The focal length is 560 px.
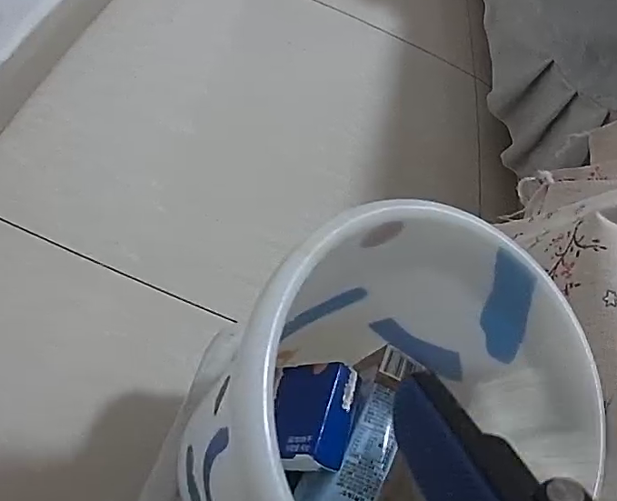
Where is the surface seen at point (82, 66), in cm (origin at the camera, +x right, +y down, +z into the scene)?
(-27.0, -22.7, 61.7)

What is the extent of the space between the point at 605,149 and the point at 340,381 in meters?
0.321

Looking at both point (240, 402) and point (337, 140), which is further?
point (337, 140)

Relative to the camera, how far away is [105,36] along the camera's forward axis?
2.158ft

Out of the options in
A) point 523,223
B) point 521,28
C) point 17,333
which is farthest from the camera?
point 521,28

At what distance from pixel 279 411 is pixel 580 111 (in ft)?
1.535

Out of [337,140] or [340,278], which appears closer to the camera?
[340,278]

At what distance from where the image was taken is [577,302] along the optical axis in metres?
0.287

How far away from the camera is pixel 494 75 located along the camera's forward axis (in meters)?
0.789

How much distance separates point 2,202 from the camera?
0.494 metres

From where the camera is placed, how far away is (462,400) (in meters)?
0.325

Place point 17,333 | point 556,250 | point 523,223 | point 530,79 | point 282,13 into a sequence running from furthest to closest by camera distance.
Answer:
1. point 282,13
2. point 530,79
3. point 17,333
4. point 523,223
5. point 556,250

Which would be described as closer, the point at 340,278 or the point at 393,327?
the point at 340,278

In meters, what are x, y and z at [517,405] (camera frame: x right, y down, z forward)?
(0.119, 0.084, 0.288)

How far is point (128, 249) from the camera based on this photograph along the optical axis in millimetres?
526

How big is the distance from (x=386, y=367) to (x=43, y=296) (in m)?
0.315

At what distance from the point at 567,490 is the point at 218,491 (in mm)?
197

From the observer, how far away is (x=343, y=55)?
2.670 ft

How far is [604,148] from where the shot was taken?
0.434 metres

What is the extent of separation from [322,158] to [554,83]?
1.018 ft

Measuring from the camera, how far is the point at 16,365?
42.9cm

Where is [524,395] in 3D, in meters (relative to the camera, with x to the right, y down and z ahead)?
(0.122, 0.078, 0.284)

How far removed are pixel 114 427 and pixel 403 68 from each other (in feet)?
2.226
